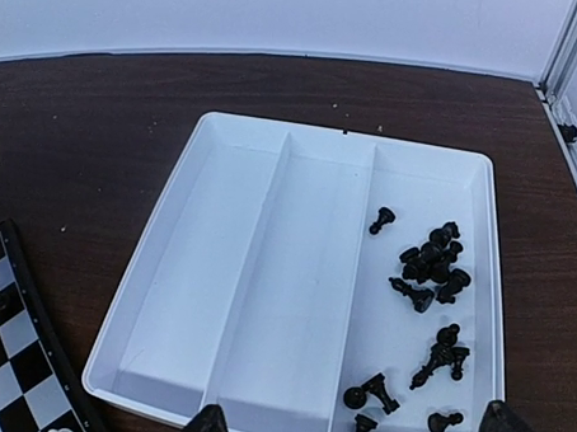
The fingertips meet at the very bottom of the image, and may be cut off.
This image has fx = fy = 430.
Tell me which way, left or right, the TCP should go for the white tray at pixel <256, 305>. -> Left, that's it.
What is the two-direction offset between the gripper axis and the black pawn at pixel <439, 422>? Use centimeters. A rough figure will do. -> Shift 6cm right and 15cm down.
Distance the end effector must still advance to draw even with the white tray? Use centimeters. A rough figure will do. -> 19cm.
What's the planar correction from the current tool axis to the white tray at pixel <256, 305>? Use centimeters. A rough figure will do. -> The gripper should go 7cm left and 11cm down.
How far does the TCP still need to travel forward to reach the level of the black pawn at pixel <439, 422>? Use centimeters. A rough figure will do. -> About 11cm, forward only.
